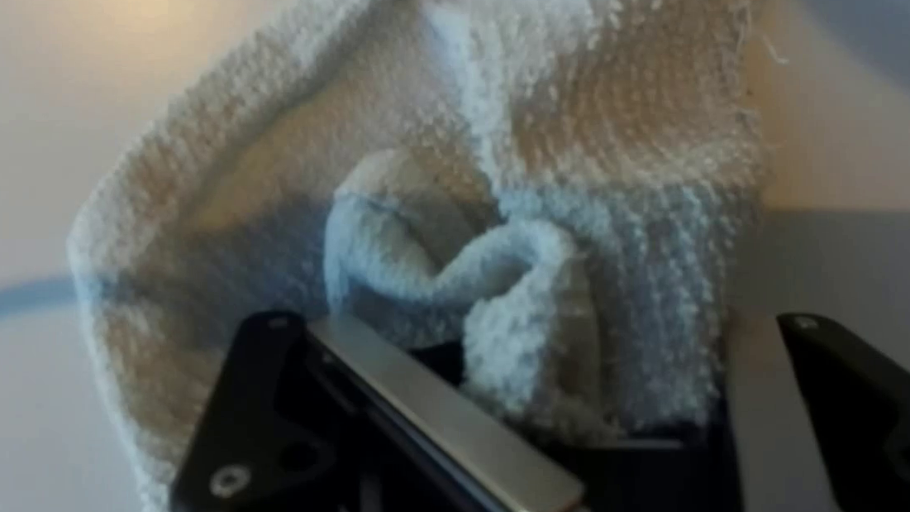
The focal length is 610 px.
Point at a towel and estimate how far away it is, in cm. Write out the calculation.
Location: (455, 164)
Endpoints: (69, 257), (761, 140)
Size in pixels = sqrt((761 - 69)**2 + (257 - 140)**2) = 702 px
True size ~ 13.9 cm
Depth = focal length * true size / size in pixels = 610 * 13.9 / 702 = 12.1 cm
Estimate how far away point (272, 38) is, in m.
0.126
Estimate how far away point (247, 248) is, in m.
0.130
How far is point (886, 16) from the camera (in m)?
0.138
